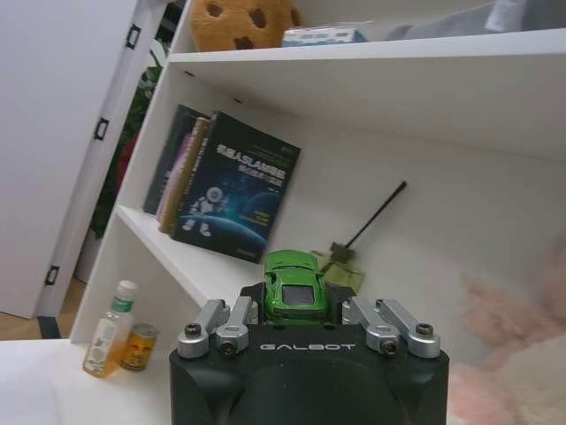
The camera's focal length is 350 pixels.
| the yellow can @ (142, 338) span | 32 mm |
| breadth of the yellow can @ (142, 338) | 17 mm |
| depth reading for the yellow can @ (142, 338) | 233 mm |
